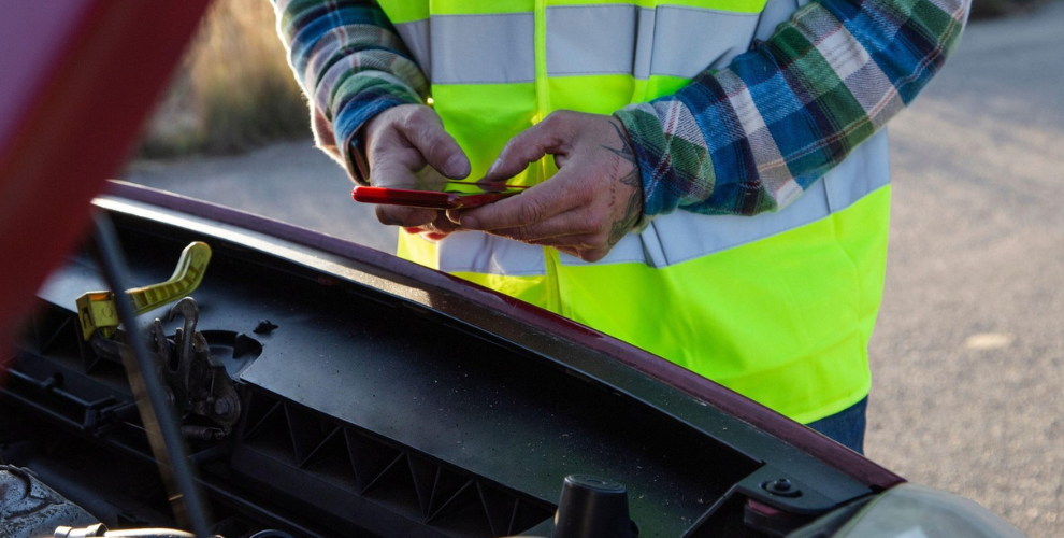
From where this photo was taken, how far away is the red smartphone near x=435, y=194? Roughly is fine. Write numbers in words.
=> four feet
